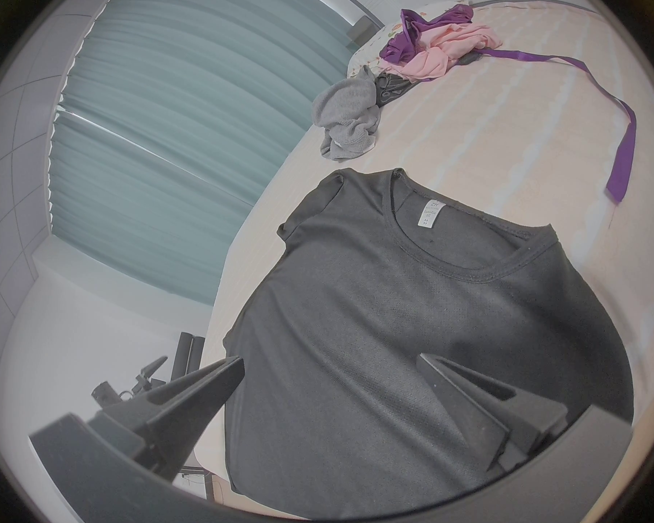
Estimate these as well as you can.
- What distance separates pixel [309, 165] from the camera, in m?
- Approximately 0.586 metres.
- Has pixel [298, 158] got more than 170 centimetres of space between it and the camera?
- No.
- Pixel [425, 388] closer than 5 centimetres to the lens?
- No.
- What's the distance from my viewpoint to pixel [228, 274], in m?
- I'd estimate 0.980 metres.
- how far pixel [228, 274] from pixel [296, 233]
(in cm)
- Just about 80.7 centimetres.
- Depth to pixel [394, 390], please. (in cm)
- The depth is 12.6 centimetres.
